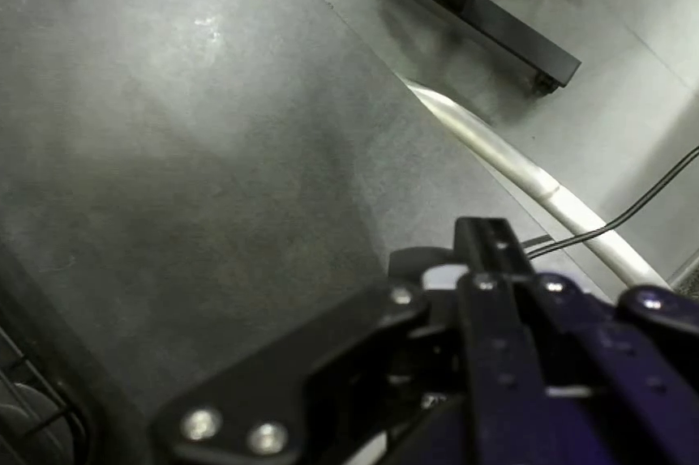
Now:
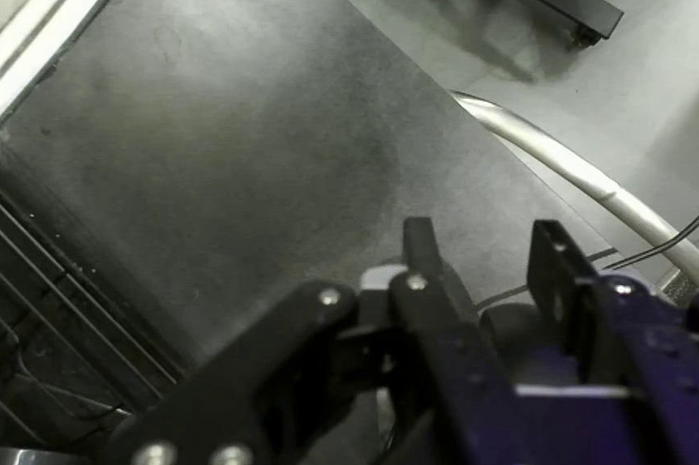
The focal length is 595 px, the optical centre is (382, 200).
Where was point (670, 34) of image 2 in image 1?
[625, 89]
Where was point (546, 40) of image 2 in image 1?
[504, 86]
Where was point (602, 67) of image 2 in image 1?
[558, 116]
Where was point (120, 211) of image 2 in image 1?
out of view
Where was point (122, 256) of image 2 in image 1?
out of view
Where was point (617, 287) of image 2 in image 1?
on the gripper
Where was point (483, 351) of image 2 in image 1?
on the gripper
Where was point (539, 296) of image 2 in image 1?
on the gripper
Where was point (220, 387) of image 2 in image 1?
on the gripper
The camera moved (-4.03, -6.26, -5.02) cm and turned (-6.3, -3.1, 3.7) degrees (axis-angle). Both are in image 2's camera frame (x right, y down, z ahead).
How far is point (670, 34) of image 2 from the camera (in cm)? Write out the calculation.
Match in image 1: (625, 89)
Lens distortion: small
With the camera's turn undone = (625, 89) rotated by (6.3, 3.1, -3.7) degrees = (661, -2)
Disparity in y = -2 - 34 = -36 px
Pixels from centre = -2 - 200 = -202 px
Depth = (focal length * move down - pixels from centre * move ahead) / disparity = (595 * (-6.26) - (-202) * (-5.02)) / (-36) = (-3724.7 - 1014.04) / (-36) = -4738.74 / (-36) = 131.6 cm
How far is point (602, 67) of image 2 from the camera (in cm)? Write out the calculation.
Match in image 1: (558, 116)
Lens distortion: small
With the camera's turn undone = (558, 116) rotated by (6.3, 3.1, -3.7) degrees = (590, 33)
Disparity in y = 33 - 67 = -34 px
Pixels from centre = 33 - 200 = -167 px
Depth = (focal length * move down - pixels from centre * move ahead) / disparity = (595 * (-6.26) - (-167) * (-5.02)) / (-34) = (-3724.7 - 838.34) / (-34) = -4563.04 / (-34) = 134.2 cm
